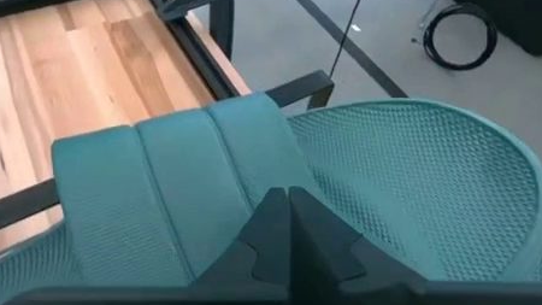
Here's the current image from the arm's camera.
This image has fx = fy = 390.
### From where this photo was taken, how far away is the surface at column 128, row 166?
13.1 cm, roughly.

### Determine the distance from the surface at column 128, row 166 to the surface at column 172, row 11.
27.1 cm

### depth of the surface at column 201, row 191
I'd estimate 13.1 cm.

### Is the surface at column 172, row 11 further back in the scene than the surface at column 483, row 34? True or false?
False.

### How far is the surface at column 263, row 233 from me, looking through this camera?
The depth is 7.8 cm.

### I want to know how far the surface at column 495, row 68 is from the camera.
The surface at column 495, row 68 sits about 168.3 cm away.

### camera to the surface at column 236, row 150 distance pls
Close to 13.9 cm.

